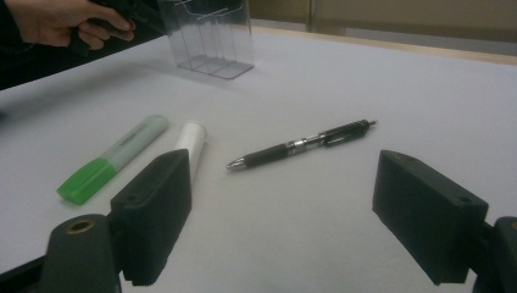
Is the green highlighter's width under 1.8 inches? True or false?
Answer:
true
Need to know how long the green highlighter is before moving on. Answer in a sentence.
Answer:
Measured end to end, the green highlighter is approximately 4.6 inches.
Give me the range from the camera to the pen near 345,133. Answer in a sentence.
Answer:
The pen near 345,133 is at a depth of 9.6 inches.
